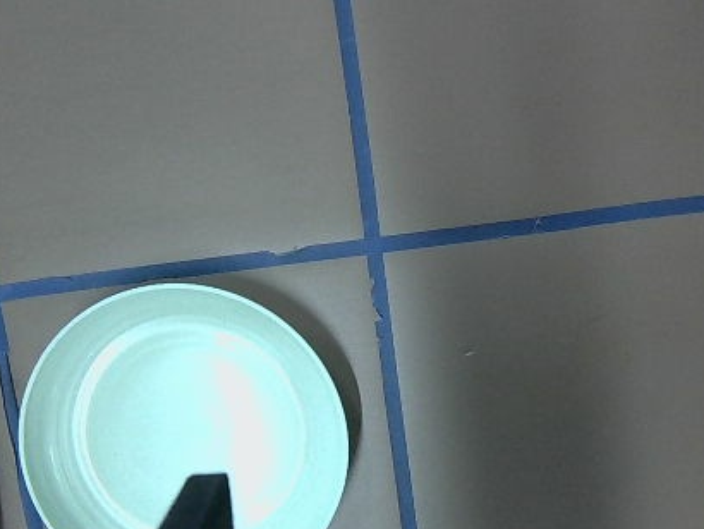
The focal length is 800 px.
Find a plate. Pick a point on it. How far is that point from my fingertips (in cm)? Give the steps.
Where the fingertips would meet: at (471, 492), depth: about 15.9 cm
Plate: at (172, 382), depth: about 49.3 cm
Ahead = object depth - fingertip depth = 49.3 - 15.9 = 33.4 cm
Right of the fingertips: about -16.0 cm
Down from the fingertips: about 1.3 cm
Straight-line distance = sqrt(ahead^2 + right^2 + down^2) = sqrt(33.4^2 + (-16.0)^2 + 1.3^2) = 37.1 cm
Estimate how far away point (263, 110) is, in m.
0.474
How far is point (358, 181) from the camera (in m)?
0.480
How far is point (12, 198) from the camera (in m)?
0.483
